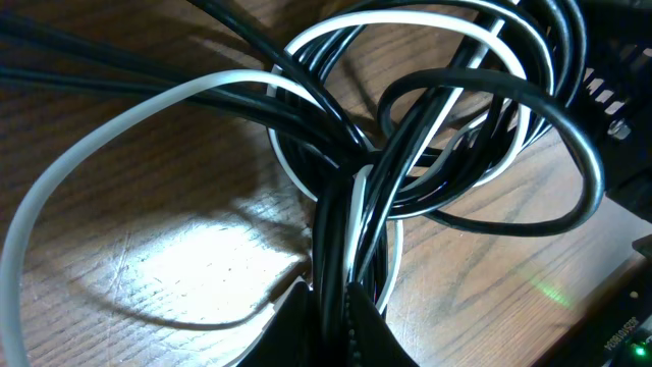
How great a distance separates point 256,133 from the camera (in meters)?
0.107

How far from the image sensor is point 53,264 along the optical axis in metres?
0.092

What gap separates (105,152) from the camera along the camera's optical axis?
8.9 cm

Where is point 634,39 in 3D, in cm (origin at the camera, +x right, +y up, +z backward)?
(8.9, 4.2, -9.6)

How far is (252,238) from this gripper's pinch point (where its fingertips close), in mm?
38

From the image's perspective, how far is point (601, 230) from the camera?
0.258m

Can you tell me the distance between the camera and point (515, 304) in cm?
23.3

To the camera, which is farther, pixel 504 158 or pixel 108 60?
pixel 504 158

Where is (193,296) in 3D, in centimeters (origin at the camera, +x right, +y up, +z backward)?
(-4.7, -3.9, -11.5)

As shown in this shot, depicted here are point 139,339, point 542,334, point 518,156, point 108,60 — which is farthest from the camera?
point 542,334

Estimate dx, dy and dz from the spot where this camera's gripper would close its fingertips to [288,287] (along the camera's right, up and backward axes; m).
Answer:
(-0.015, -0.008, -0.038)

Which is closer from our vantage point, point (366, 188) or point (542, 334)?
point (366, 188)

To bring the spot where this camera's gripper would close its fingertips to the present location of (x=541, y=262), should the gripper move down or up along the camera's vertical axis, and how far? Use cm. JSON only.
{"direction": "down", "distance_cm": 2.1}

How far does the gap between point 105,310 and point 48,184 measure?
1.76 inches

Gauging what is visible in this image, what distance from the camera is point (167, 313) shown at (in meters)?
0.113

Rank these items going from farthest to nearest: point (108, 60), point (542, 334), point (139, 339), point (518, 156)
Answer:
point (542, 334) → point (518, 156) → point (139, 339) → point (108, 60)

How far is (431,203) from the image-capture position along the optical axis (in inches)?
4.51

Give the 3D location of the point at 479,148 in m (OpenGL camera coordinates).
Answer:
(0.053, 0.013, -0.116)

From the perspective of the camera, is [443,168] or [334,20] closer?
[334,20]

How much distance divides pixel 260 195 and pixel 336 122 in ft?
0.119

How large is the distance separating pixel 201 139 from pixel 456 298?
6.63 inches

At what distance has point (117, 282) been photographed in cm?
10.2

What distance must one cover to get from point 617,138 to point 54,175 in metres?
0.162

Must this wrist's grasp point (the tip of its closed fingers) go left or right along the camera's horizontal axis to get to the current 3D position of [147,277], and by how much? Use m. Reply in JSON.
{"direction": "left", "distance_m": 0.057}

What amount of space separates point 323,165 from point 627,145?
0.098m

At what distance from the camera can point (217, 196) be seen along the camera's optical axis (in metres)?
0.108

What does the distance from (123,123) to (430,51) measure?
10.8 centimetres
